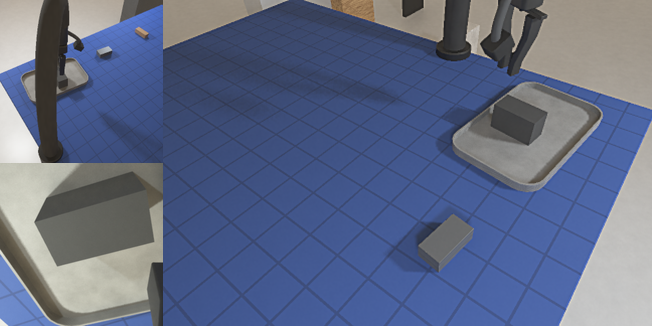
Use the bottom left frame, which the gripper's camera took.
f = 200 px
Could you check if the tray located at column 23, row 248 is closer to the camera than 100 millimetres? no
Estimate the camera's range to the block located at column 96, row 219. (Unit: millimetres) 149 millimetres
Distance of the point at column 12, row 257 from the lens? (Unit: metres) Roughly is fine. 0.23 metres
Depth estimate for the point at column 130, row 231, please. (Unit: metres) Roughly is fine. 0.15 metres
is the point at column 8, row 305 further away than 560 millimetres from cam no
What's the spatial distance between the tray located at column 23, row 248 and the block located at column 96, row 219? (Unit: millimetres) 112 millimetres
